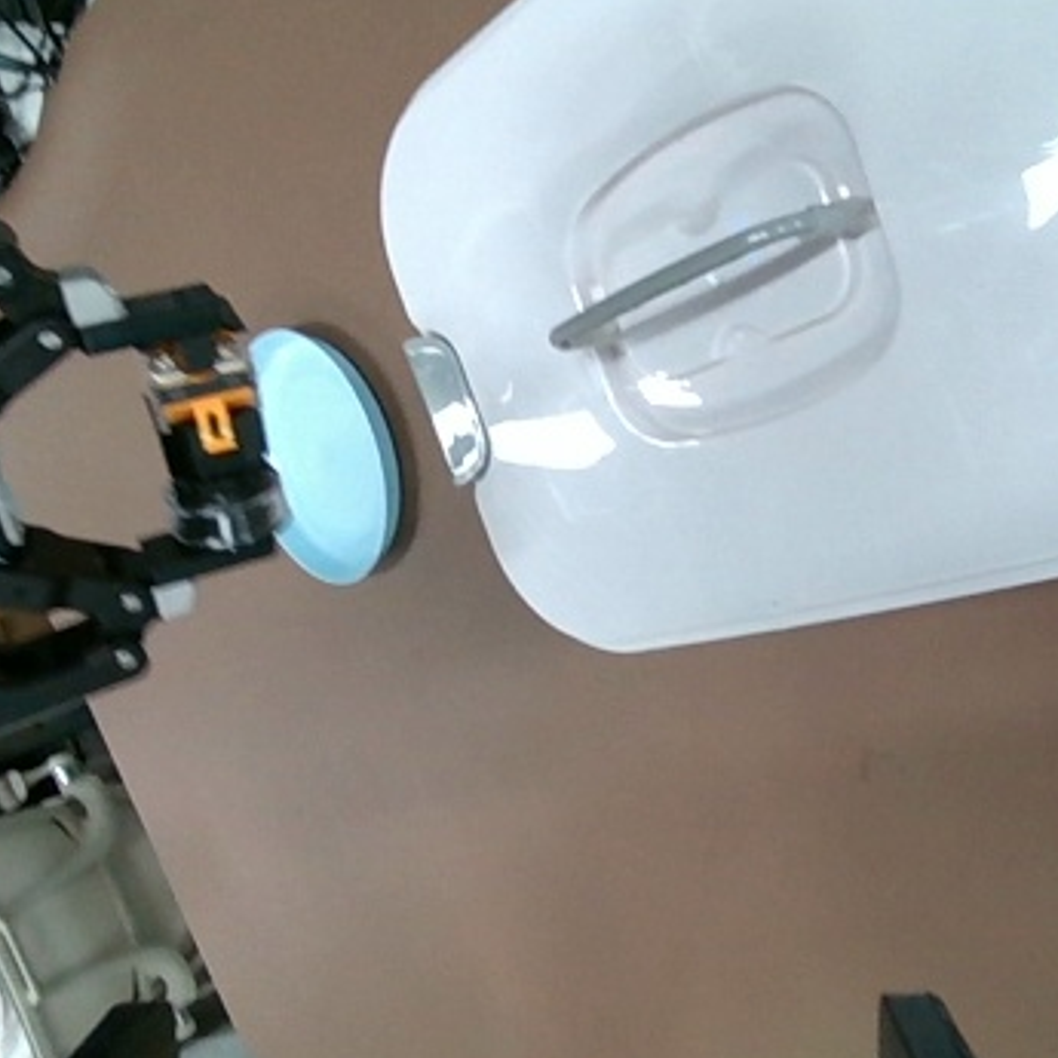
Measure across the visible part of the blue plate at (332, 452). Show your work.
Physical size ≈ 17.7 cm
Opposite edges: (313, 339), (349, 582)
Size in the image = √((349 - 313)² + (582 - 339)²) = 246 px
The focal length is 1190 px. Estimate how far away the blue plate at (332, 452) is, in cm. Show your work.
Depth = focal length · physical size / size in the image = 1190 · 17.7 / 246 = 85.6 cm
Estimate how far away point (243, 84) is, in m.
0.793
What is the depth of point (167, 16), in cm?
83.1
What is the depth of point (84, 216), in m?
1.010
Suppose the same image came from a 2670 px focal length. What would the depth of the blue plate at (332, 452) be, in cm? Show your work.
Depth = focal length · physical size / size in the image = 2670 · 17.7 / 246 = 192.1 cm
